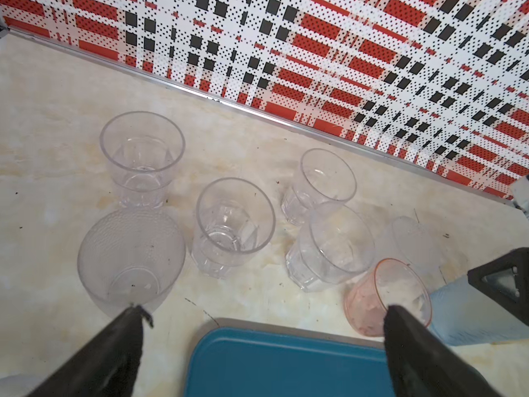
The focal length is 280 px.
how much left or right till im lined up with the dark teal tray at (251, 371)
0.4 inches left, more or less.
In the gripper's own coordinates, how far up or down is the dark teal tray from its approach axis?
Shift 8.4 inches down to line up.
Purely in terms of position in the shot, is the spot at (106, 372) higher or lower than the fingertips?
The spot at (106, 372) is lower in the shot.
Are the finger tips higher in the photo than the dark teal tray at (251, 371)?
Yes.
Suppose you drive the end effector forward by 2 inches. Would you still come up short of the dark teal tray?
Yes.
